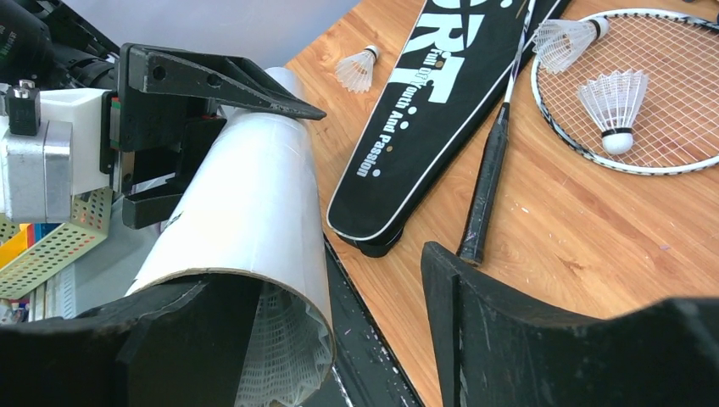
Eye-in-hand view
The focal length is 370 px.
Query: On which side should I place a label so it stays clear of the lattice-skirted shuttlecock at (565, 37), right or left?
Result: left
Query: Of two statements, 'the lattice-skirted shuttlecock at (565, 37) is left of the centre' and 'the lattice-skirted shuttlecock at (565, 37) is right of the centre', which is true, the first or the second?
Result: the second
